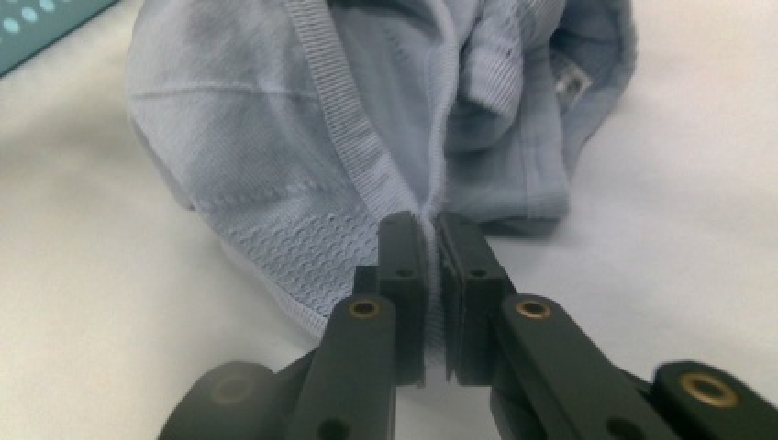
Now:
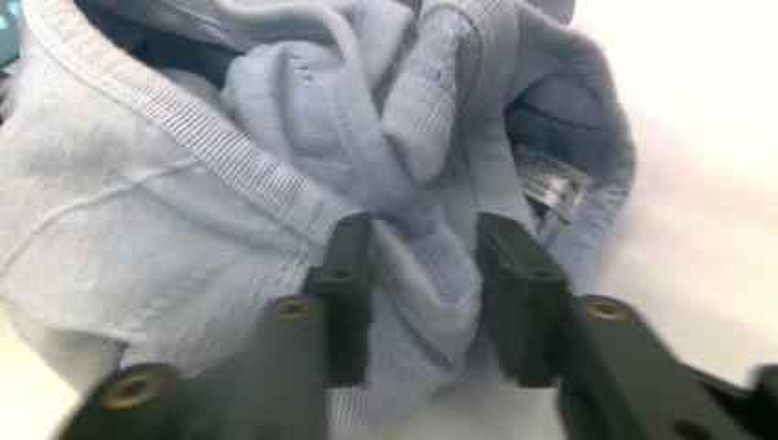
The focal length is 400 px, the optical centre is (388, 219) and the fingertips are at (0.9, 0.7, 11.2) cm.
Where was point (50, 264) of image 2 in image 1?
[174, 124]
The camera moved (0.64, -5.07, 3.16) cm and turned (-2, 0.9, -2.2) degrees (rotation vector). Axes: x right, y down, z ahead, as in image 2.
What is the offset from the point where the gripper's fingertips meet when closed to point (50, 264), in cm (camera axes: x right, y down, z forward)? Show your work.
In image 1: (174, 124)
Lens distortion: small
With the camera's turn undone = (174, 124) rotated by (2, -0.9, 2.2) degrees = (168, 100)
Shift in y = 100 - 264 = -164 px
Pixels from centre = 100 - 219 = -119 px
Depth = (focal length * move down - pixels from centre * move ahead) / shift = (400 * (-5.07) - (-119) * 3.16) / (-164) = (-2028 - (-376.04)) / (-164) = -1651.96 / (-164) = 10.1 cm
Right of the camera = (x - centre x) * depth / focal length = (50 - 388) * 10.1 / 400 = -8.5 cm
Down from the camera = (y - centre y) * depth / focal length = (264 - 219) * 10.1 / 400 = 1.1 cm
From the fingertips = (right, down, depth) - fingertips = (-8.5, 1.1, 10.1) - (0.9, 0.7, 11.2) = (-9.4, 0.4, -1.1) cm
Between the fingers? no
